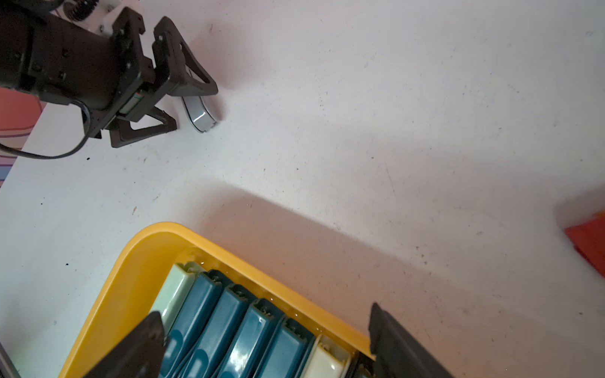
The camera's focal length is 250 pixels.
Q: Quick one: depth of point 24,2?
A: 14.1 centimetres
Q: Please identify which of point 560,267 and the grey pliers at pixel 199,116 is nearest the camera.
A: point 560,267
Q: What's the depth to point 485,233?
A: 21.5 centimetres
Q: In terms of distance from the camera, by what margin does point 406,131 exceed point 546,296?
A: 5.0 centimetres
